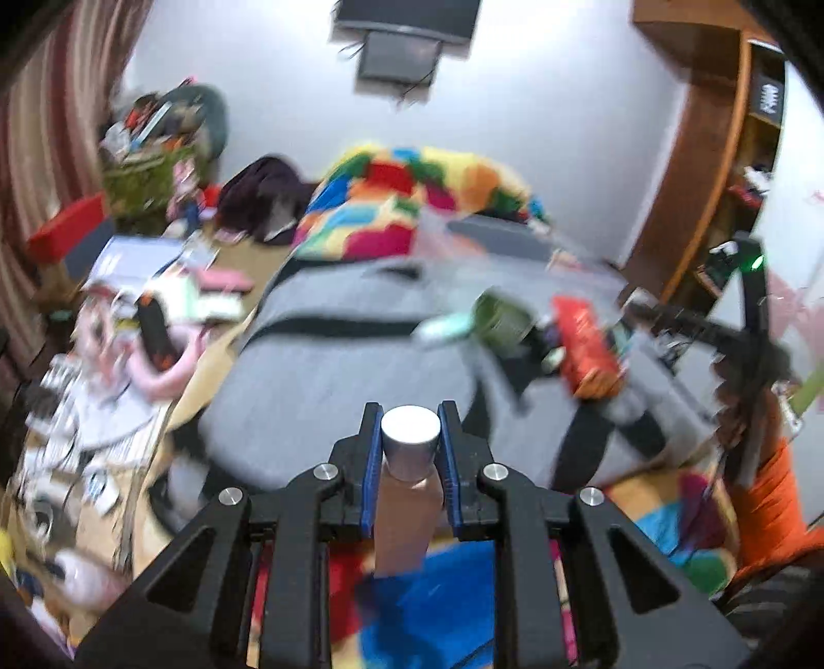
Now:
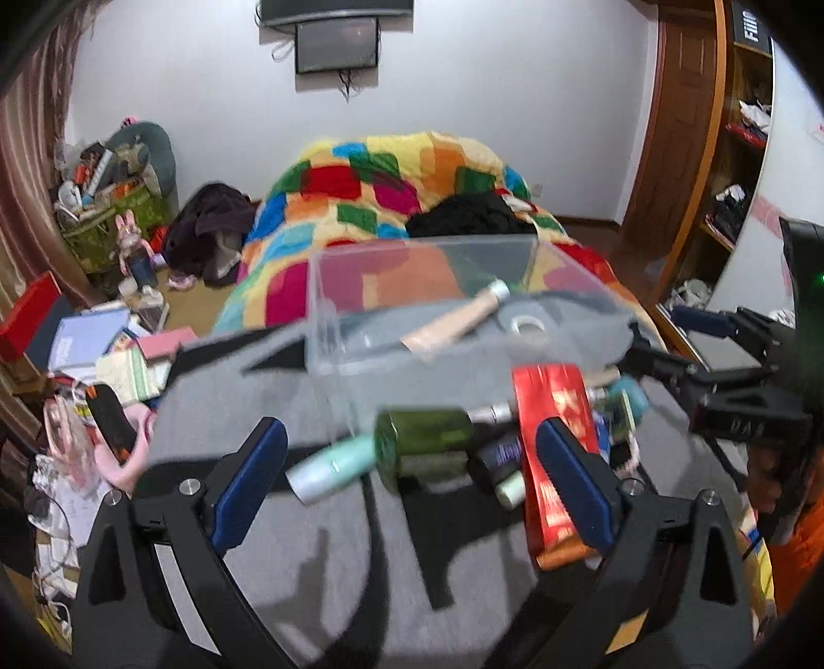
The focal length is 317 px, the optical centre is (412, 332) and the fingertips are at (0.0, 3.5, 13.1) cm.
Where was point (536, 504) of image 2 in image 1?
[573, 359]
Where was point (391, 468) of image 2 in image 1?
[486, 331]
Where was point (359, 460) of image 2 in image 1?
[464, 324]
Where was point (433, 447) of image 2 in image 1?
[516, 317]
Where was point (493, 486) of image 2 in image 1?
[541, 356]
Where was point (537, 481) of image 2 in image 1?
[574, 349]
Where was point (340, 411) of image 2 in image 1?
[444, 300]
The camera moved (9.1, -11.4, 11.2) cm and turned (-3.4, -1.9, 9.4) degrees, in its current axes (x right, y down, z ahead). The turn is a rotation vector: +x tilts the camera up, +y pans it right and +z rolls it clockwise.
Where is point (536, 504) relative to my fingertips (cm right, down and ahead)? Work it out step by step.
Match in image 1: (573, 359)
Lens distortion: too large to triangulate
Estimated depth ≈ 14.8 cm
Right of the camera ≈ 6.9 cm
Down from the camera ≈ 9.7 cm
From the fingertips = (right, down, depth) − fingertips = (6.9, 9.7, 14.8) − (0.0, 3.5, 13.1) = (6.9, 6.2, 1.7) cm
Between the fingers? no
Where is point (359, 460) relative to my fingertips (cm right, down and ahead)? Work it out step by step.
Match in image 1: (464, 324)
Lens distortion: small
Corrected for the turn = (464, 324) rotated by (3.4, 1.9, -9.4) degrees = (471, 296)
Parallax in y = 296 − 460 = -164 px
Pixels from centre = 296 − 332 = -36 px
Depth = (focal length × move down − pixels from centre × move ahead) ÷ parallax = (317 × (-11.4) − (-36) × 11.2) ÷ (-164) = (-3613.8 − (-403.2)) ÷ (-164) = -3210.6 ÷ (-164) = 19.6 cm
Right of the camera ≈ -3.5 cm
Down from the camera ≈ 8.6 cm
From the fingertips = (right, down, depth) − fingertips = (-3.5, 8.6, 19.6) − (0.0, 3.5, 13.1) = (-3.5, 5.1, 6.5) cm
Between the fingers? no
